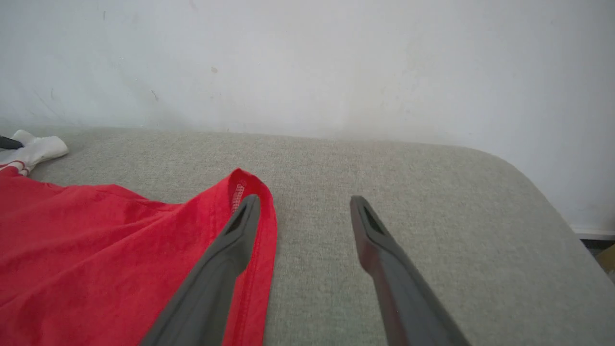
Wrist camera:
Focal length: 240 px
Depth to the spot at pixel (445, 95), please.
36.7 cm
Of the two, the spot at pixel (514, 67) and the spot at pixel (324, 216), which one is farther back?
the spot at pixel (514, 67)
Need the farther of the spot at pixel (466, 44) and the spot at pixel (185, 200) from the camera.
the spot at pixel (466, 44)
Figure out whether the spot at pixel (526, 253) or the spot at pixel (189, 54) is nearer the camera.
the spot at pixel (526, 253)
Estimate how far the spot at pixel (189, 54) lies from the spot at pixel (514, 67) in the physical scene.
48.2 cm
